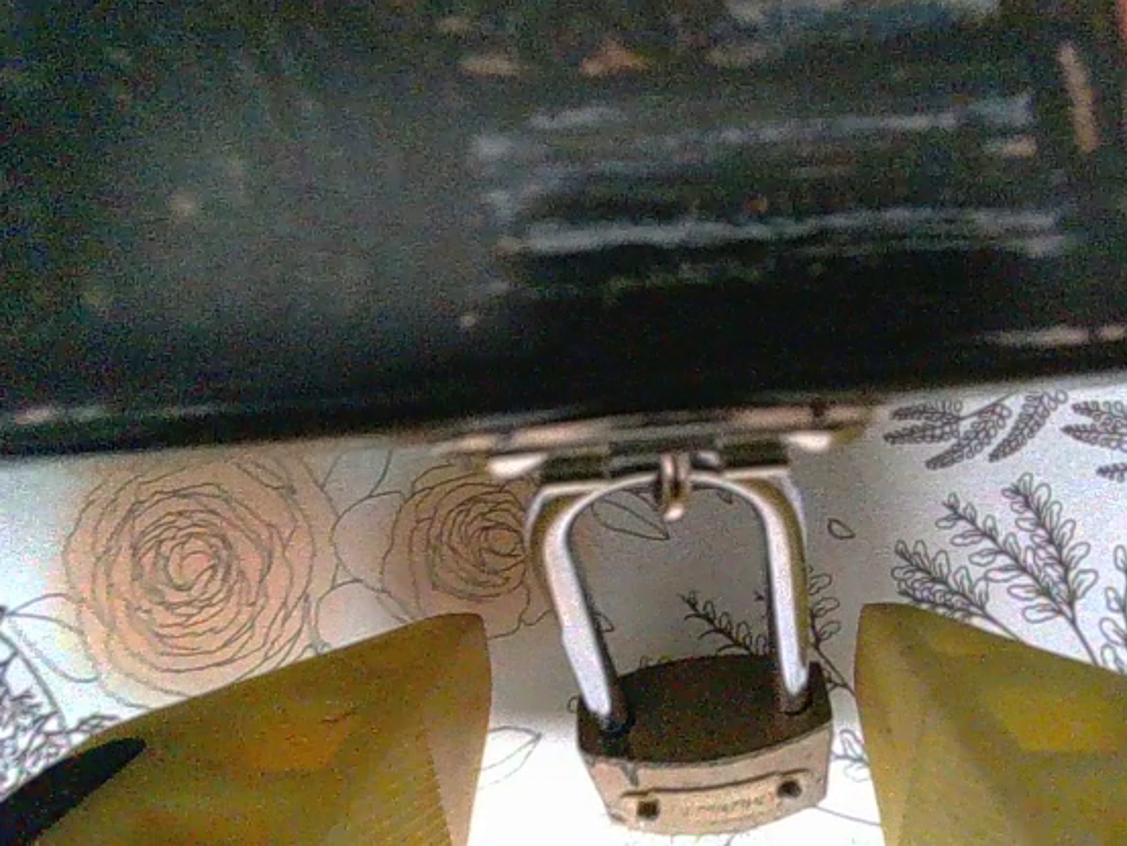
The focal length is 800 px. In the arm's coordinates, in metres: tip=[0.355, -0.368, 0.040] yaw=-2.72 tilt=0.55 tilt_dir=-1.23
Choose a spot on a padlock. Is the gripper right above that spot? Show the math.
Padlock: at (702, 755)
Going straight down, the gripper lands at: (666, 608)
Error right in the picture: about 0.003 m
Error up in the picture: about -0.015 m
Picture right, in the arm's axes = (cos(yaw), sin(yaw)) = (cos(-2.72), sin(-2.72)) = (-0.912, -0.409)
Picture up, in the arm's axes = (-sin(yaw), cos(yaw)) = (0.409, -0.912)
Move = error right * picture right + error up * picture up = 0.003 * (-0.912, -0.409) + (-0.015) * (0.409, -0.912) = (-0.009, 0.012) m
Goal = tip + move = (0.355, -0.368) + (-0.009, 0.012) = (0.346, -0.356) m
Length of the move = sqrt((-0.009)^2 + 0.012^2) = 0.015 m
Lined up (within 0.02 m)? 0.015 < 0.02, so yes
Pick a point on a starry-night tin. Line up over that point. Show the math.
Starry-night tin: at (510, 133)
Going straight down, the gripper lands at: (666, 608)
Error right in the picture: about -0.010 m
Error up in the picture: about 0.039 m
Picture right, in the arm's axes = (cos(yaw), sin(yaw)) = (cos(-2.72), sin(-2.72)) = (-0.912, -0.409)
Picture up, in the arm's axes = (-sin(yaw), cos(yaw)) = (0.409, -0.912)
Move = error right * picture right + error up * picture up = -0.010 * (-0.912, -0.409) + 0.039 * (0.409, -0.912) = (0.025, -0.031) m
Goal = tip + move = (0.355, -0.368) + (0.025, -0.031) = (0.380, -0.399) m
Length of the move = sqrt(0.025^2 + (-0.031)^2) = 0.040 m
Lined up before moving (within 0.02 m)? 0.040 >= 0.02, so no
